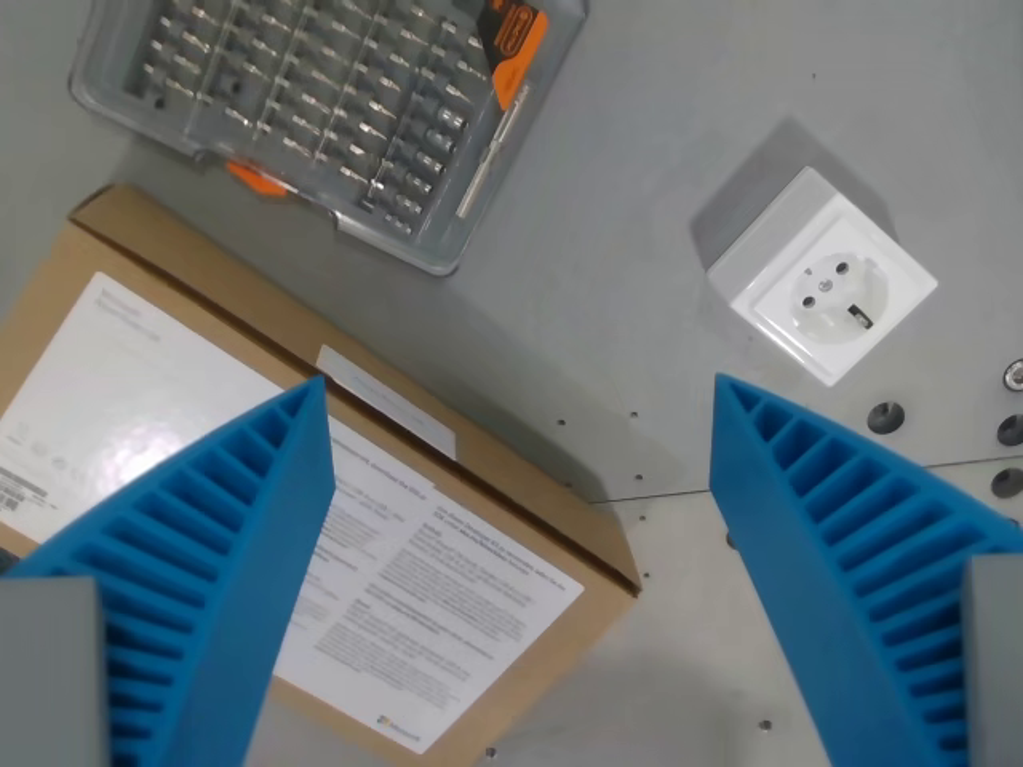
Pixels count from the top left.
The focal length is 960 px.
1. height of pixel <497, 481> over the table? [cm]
4.9
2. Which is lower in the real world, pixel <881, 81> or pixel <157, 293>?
pixel <881, 81>
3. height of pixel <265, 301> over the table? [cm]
2.2
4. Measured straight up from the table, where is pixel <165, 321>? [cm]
5.9
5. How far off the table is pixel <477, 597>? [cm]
6.0
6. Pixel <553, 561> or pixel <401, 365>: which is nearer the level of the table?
pixel <401, 365>
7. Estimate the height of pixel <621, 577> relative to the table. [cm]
5.7
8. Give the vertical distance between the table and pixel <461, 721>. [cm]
5.8
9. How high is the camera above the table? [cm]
42.4
